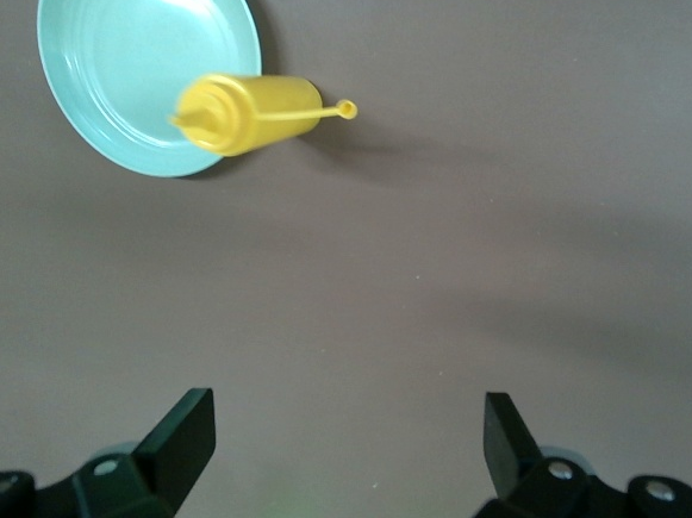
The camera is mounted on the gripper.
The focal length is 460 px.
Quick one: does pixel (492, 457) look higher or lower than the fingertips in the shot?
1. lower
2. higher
1
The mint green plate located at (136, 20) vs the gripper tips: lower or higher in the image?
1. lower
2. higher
2
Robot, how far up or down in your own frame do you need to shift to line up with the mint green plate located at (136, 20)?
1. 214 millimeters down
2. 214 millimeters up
2
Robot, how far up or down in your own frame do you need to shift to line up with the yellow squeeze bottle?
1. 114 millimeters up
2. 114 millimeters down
1
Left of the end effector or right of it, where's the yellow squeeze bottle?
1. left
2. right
1
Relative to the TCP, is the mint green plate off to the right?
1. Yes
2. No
2
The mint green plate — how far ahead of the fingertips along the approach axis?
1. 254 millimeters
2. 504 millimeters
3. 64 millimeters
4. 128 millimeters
1
